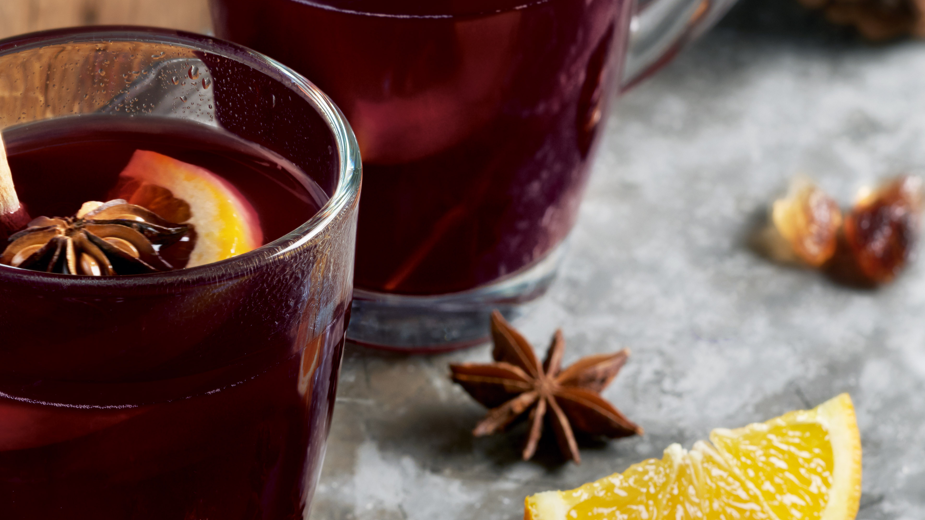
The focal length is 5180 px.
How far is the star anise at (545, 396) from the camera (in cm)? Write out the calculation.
Edge pixels: (449, 367), (622, 367)
Real size ≈ 3.3 cm
Size in the image = 622 - 449 = 173 px
Distance from the camera = focal length × real size / size in the image = 5180 × 3.3 / 173 = 98.8 cm
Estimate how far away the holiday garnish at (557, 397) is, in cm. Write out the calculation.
Edge pixels: (451, 363), (625, 362)
Real size ≈ 3.3 cm
Size in the image = √((625 - 451)² + (363 - 362)²) = 174 px
Distance from the camera = focal length × real size / size in the image = 5180 × 3.3 / 174 = 98.2 cm
